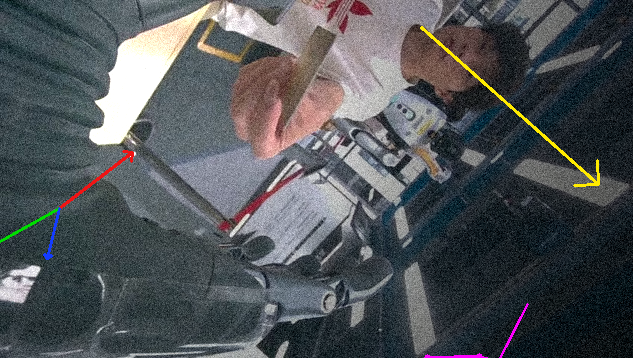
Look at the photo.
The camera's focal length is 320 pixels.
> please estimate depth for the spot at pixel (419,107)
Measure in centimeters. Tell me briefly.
About 196 centimeters from the camera.
